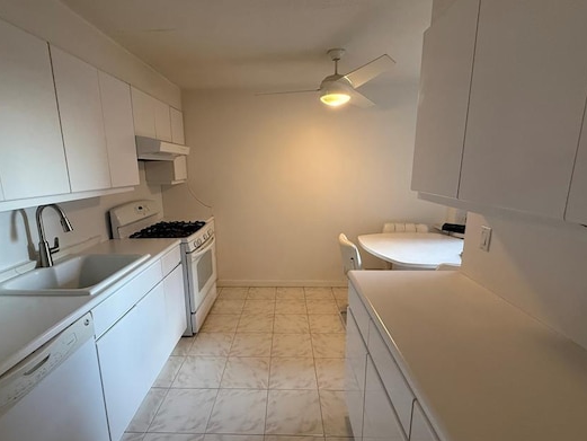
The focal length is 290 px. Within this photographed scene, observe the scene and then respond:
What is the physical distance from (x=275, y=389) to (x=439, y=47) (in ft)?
7.28

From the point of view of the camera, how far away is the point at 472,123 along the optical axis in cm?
109

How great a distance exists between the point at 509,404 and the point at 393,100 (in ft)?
10.9

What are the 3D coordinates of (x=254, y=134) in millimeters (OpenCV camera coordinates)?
(-488, -1026, 3497)

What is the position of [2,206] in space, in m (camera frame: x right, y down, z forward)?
(-1.28, -0.06, 1.21)

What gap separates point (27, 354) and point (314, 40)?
7.77ft

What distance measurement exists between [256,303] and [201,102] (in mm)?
2479

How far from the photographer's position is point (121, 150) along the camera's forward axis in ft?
6.92

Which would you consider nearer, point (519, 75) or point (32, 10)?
point (519, 75)

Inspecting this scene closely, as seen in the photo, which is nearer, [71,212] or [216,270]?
[71,212]

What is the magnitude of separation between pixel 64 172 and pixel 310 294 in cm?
283

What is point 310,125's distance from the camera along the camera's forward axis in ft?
11.5

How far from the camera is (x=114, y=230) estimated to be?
2450 mm

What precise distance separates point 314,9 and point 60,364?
217 cm

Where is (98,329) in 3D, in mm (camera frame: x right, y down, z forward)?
(-953, 533, 1350)

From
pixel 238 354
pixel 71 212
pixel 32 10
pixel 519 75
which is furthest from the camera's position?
pixel 238 354

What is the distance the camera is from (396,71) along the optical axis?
2.97 meters

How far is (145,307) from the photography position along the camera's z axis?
186cm

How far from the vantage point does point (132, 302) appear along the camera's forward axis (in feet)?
5.54

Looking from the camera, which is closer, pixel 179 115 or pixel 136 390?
pixel 136 390

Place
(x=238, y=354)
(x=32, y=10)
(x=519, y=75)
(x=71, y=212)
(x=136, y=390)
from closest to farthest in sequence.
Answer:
1. (x=519, y=75)
2. (x=32, y=10)
3. (x=136, y=390)
4. (x=71, y=212)
5. (x=238, y=354)

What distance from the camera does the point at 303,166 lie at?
3577 millimetres

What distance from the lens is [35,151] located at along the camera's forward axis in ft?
4.50
